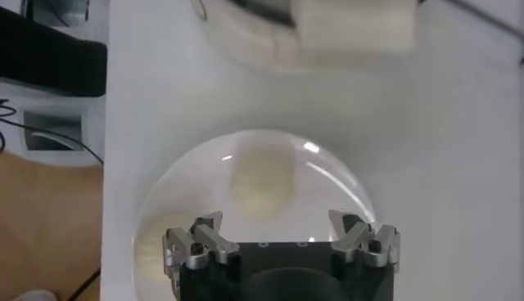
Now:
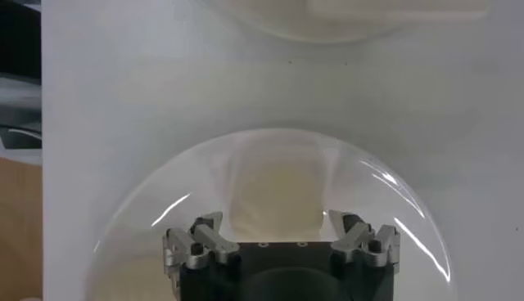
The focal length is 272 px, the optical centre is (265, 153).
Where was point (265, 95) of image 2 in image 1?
[260, 112]
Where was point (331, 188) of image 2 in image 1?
[303, 176]
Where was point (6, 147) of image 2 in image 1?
[28, 149]
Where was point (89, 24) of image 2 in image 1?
[143, 61]
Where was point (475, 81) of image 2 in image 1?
[401, 107]
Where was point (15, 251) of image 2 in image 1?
[22, 247]
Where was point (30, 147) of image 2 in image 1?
[51, 149]
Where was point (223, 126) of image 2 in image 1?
[231, 133]
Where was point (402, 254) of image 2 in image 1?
hidden
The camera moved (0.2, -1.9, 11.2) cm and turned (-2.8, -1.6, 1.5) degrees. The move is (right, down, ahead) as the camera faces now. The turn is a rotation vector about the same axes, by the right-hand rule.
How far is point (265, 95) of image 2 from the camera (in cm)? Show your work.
Match in image 1: (260, 112)
Lens distortion: small
Corrected for the turn = (260, 112) rotated by (2.8, 1.6, -1.5) degrees = (266, 98)
Shift in y = 98 - 95 = 3 px, too small to triangulate
Estimated depth ≈ 24.2 cm
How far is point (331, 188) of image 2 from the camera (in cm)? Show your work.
Match in image 1: (303, 176)
Lens distortion: small
Corrected for the turn = (303, 176) rotated by (2.8, 1.6, -1.5) degrees = (311, 162)
Shift in y = 162 - 188 = -26 px
Pixels from centre = 162 - 153 = 9 px
Depth = (focal length × move down - pixels from centre × move ahead) / shift = (272 × (-1.9) - 9 × 11.2) / (-26) = (-516.8 - 100.8) / (-26) = -617.6 / (-26) = 23.8 cm
